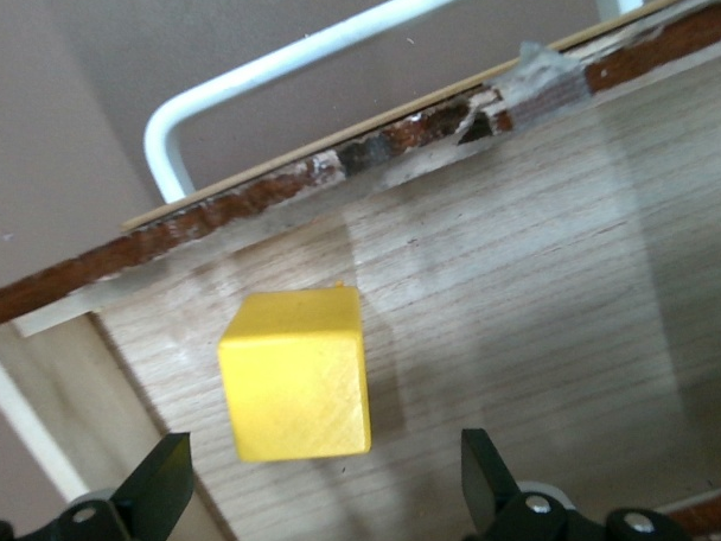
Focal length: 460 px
Distance between point column 531, row 237 and point column 344, row 165 please
[millimetres]
roughly 106mm

Distance between point column 478, row 21 and point column 292, row 167 please
[millimetres]
roughly 209mm

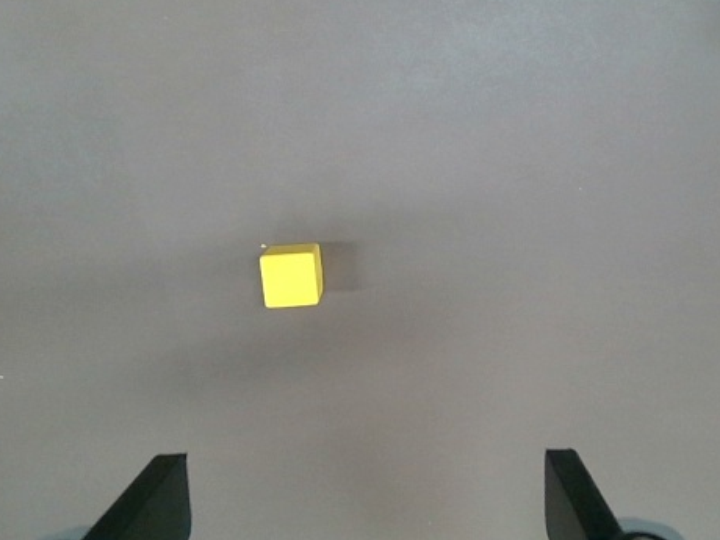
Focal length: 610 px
Distance between point column 83, row 111 and point column 587, row 104 please
[millimetres]
roughly 472mm

Distance between point column 132, row 327 and point column 548, row 224 please
[millimetres]
roughly 428mm

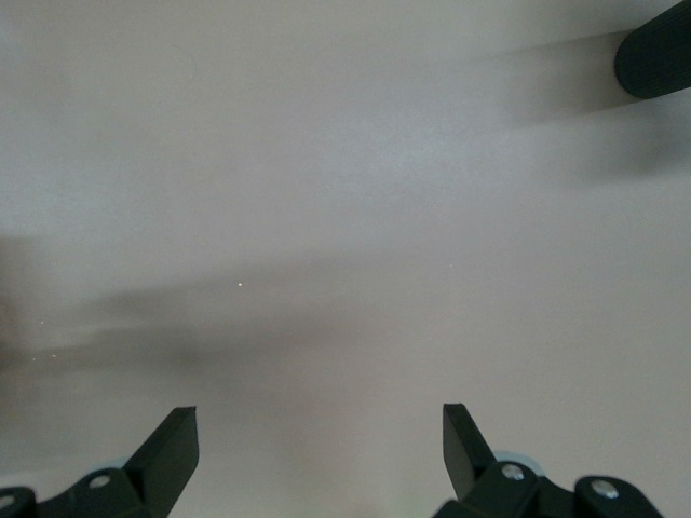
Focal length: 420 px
Distance between point column 618, row 281 and point column 59, row 193 please
[millimetres]
roughly 822mm

Distance between point column 329, row 332 and point column 406, row 92 please
[millimetres]
roughly 360mm

